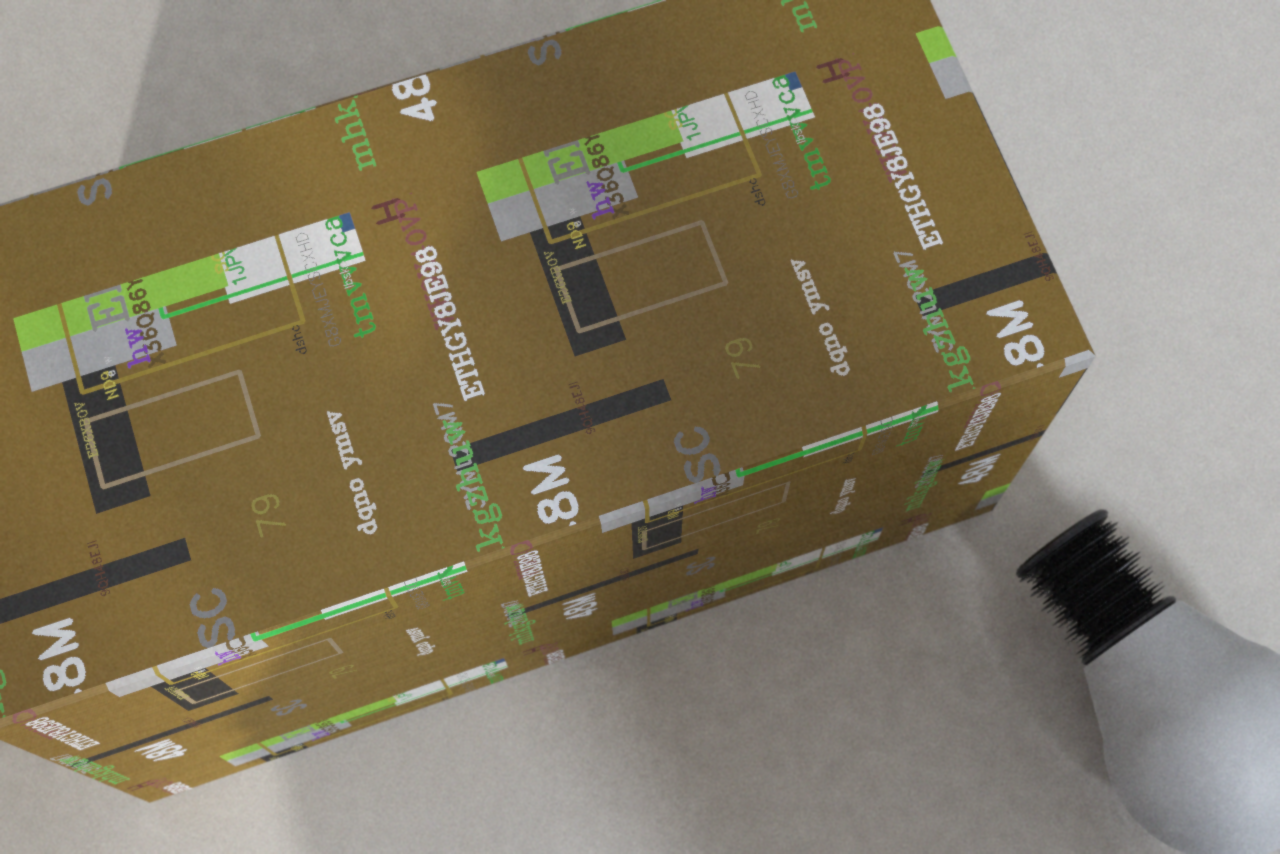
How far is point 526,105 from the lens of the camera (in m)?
0.221

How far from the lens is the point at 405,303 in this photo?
21.2 centimetres

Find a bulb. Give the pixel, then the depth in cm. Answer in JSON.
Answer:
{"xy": [1169, 697], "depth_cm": 23.9}

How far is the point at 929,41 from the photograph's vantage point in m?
0.223

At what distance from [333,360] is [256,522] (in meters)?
0.022

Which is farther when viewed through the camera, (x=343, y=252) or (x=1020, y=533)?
(x=1020, y=533)

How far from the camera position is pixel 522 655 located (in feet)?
0.837

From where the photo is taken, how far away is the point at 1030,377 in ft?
0.686

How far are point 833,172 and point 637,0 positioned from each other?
101 mm

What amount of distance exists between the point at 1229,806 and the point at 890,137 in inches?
3.95

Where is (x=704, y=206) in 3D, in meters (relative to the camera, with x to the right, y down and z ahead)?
(0.008, -0.027, 0.216)

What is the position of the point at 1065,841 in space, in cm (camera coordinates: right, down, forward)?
(6.3, 6.2, 25.9)

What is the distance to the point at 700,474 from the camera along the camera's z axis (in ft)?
0.672

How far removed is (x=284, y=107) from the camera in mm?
299

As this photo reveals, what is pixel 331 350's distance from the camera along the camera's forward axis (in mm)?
210

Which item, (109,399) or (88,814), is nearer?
(109,399)

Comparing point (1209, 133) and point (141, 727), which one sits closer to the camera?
point (141, 727)

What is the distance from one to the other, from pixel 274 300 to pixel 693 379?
2.05 inches
